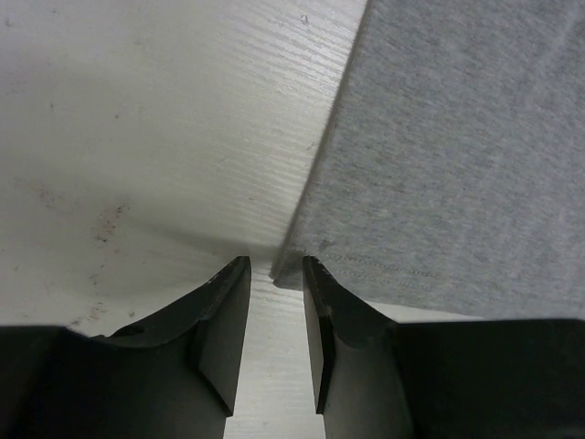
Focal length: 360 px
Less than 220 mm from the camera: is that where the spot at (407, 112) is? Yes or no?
yes
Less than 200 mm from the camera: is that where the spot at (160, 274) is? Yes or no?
yes
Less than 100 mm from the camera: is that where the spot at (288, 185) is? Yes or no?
no
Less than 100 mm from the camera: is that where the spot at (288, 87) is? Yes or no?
no
